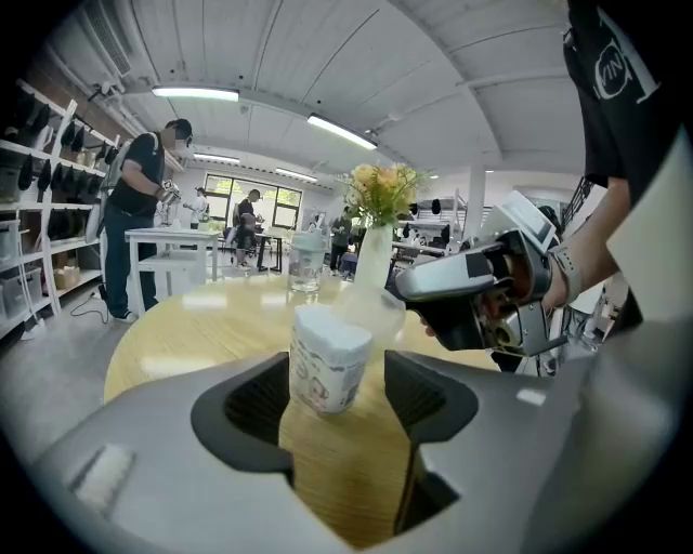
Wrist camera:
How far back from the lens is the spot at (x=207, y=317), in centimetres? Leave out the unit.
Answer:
21.5
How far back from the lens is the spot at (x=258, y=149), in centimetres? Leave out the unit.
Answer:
313.8
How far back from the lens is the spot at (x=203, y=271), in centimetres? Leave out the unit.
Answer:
89.8
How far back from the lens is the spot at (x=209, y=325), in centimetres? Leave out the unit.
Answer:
19.9
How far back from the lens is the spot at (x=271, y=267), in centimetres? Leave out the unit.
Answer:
350.6
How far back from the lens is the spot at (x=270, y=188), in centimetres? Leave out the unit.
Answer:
463.4
